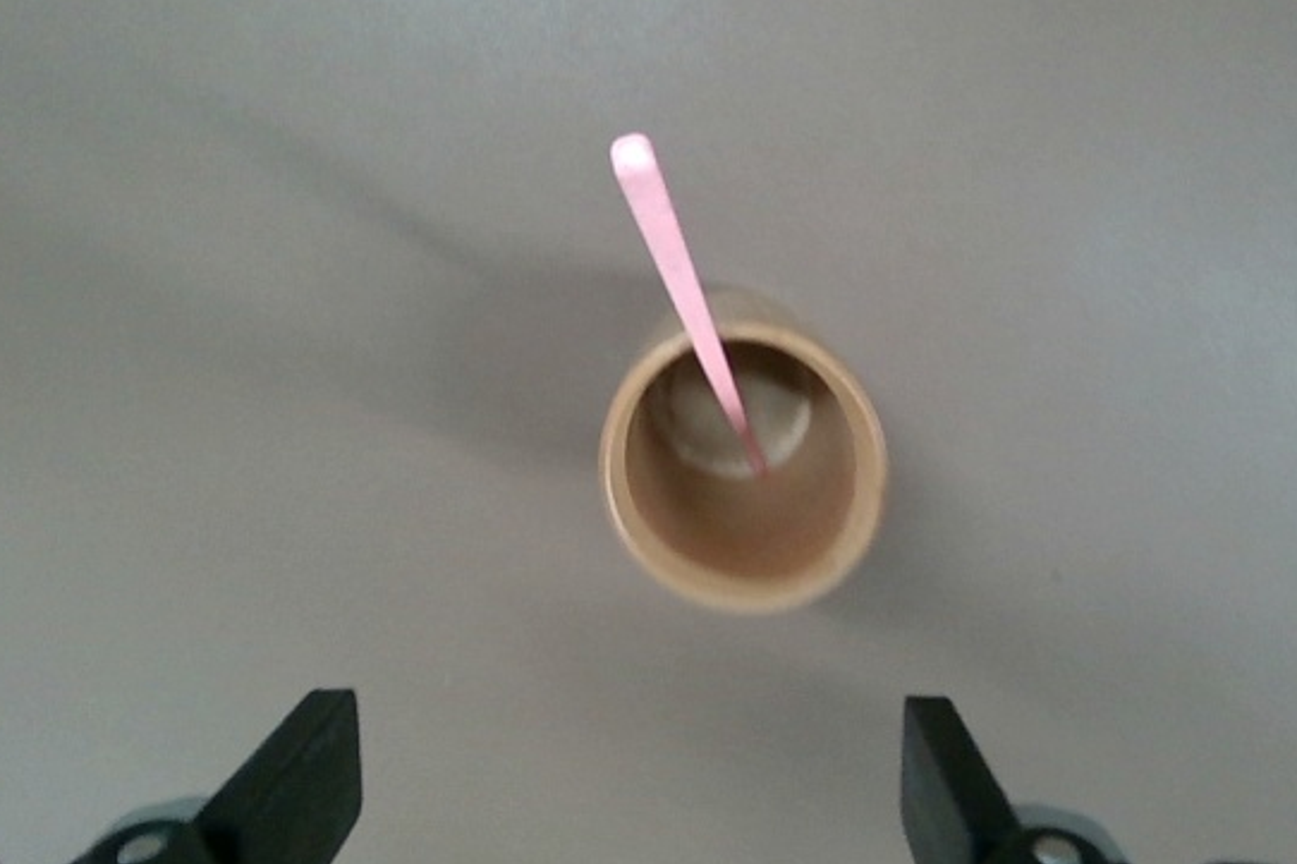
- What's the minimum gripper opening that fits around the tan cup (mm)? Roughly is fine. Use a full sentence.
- The span of the tan cup from edge to edge is 85 mm.
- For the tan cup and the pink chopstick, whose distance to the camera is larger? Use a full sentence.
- Of the tan cup and the pink chopstick, the one with the larger depth is the tan cup.
